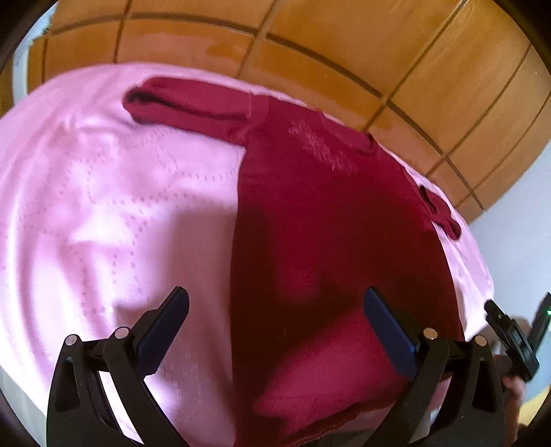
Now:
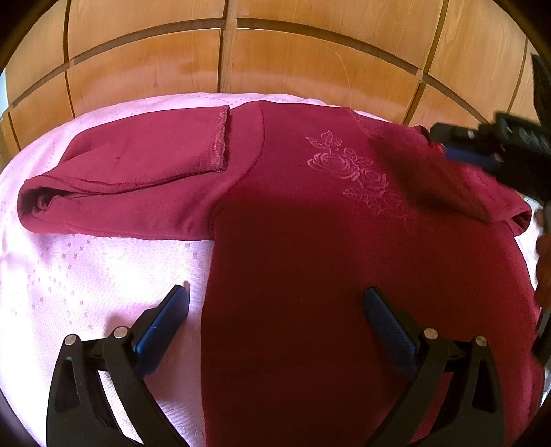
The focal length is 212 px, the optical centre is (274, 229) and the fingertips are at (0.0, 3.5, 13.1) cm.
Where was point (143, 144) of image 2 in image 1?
[210, 97]
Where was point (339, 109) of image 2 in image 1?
[314, 110]
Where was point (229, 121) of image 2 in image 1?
[253, 100]
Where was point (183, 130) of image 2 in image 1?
[231, 97]
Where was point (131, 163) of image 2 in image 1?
[204, 103]
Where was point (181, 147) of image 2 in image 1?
[232, 105]
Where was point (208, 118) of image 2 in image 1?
[244, 96]
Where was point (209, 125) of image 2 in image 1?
[244, 100]
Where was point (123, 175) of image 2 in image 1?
[202, 107]
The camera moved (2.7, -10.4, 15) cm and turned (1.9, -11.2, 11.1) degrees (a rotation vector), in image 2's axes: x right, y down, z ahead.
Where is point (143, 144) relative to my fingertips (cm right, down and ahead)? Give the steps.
Match in image 1: (210, 97)
Lens distortion: large, but it mostly cancels out here
With the camera's turn undone = (210, 97) rotated by (-1.9, 11.2, -11.1) degrees = (232, 122)
Shift in x = 232 - 143 = 89 px
Pixels from centre = 232 - 274 = -42 px
Depth = (focal length × move right - pixels from centre × move ahead) / shift = (212 × 2.7 - (-42) × 15) / 89 = (572.4 - (-630)) / 89 = 1202.4 / 89 = 13.5 cm
Right of the camera ≈ -10.4 cm
Down from the camera ≈ -6.8 cm
From the fingertips = (right, down, depth) - fingertips = (-10.4, -6.8, 13.5) - (0.0, 3.5, 13.1) = (-10.4, -10.3, 0.4) cm
Between the fingers? no
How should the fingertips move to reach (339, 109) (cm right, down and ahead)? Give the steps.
Match in image 1: (314, 110)
Lens distortion: too large to triangulate
Depth by eye ≈ 25.7 cm
Right of the camera ≈ 9.2 cm
Down from the camera ≈ -17.2 cm
From the fingertips = (right, down, depth) - fingertips = (9.2, -17.2, 25.7) - (0.0, 3.5, 13.1) = (9.2, -20.7, 12.6) cm
Between the fingers? no
